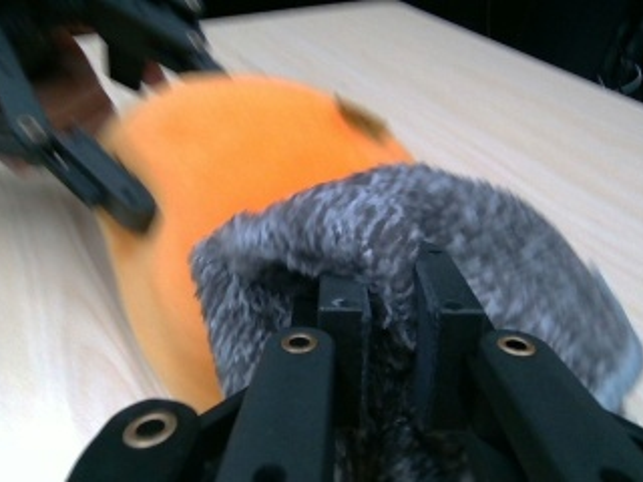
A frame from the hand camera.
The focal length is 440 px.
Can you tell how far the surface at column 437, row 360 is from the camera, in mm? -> about 72 mm
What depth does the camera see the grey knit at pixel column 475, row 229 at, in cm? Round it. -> about 10 cm
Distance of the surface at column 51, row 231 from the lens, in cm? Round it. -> about 26 cm
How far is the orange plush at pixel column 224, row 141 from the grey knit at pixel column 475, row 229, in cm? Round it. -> about 9 cm
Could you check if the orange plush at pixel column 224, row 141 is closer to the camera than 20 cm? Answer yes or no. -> yes
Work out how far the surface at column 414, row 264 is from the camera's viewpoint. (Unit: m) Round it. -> about 0.09 m
